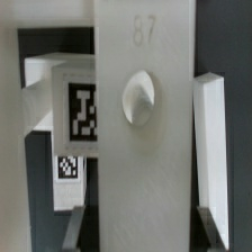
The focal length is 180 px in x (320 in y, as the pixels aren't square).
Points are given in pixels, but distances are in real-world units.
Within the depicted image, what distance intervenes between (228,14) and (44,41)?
8.02 inches

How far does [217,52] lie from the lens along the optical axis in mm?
202

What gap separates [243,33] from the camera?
200 mm

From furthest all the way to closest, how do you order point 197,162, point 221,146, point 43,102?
point 197,162, point 221,146, point 43,102

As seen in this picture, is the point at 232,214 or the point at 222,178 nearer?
the point at 222,178

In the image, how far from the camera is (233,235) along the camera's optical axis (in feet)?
0.772

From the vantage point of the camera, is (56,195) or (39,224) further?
(39,224)

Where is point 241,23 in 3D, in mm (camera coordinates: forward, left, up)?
(199, -127, 63)

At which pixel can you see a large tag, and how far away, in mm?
(79, 107), 108 mm

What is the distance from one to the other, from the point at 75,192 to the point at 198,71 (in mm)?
156

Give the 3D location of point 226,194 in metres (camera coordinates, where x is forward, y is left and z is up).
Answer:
(0.194, -0.108, -0.043)

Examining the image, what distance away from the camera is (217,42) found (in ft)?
0.659

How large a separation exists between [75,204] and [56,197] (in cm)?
2.0

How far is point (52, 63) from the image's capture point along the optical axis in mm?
135

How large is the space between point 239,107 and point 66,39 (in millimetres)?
204

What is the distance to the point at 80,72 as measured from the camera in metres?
0.104

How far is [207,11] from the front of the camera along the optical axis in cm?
19.6

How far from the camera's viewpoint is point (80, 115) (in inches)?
4.26
